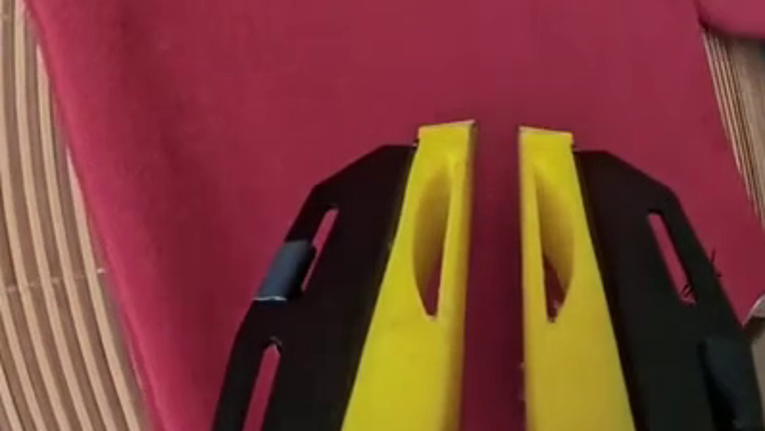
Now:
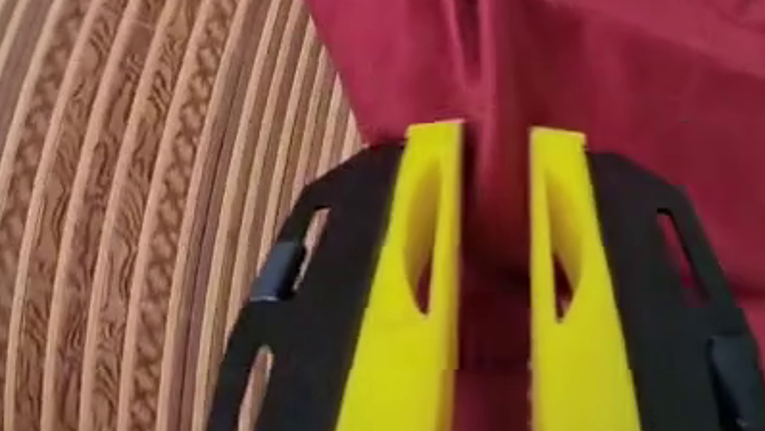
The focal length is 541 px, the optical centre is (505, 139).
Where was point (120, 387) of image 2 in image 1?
out of view
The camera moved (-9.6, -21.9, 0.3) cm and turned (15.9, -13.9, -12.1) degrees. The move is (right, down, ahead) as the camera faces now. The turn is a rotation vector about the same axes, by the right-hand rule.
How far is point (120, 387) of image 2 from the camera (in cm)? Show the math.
Same point in image 1: out of view, so can't triangulate
Depth by eye ≈ 15.8 cm
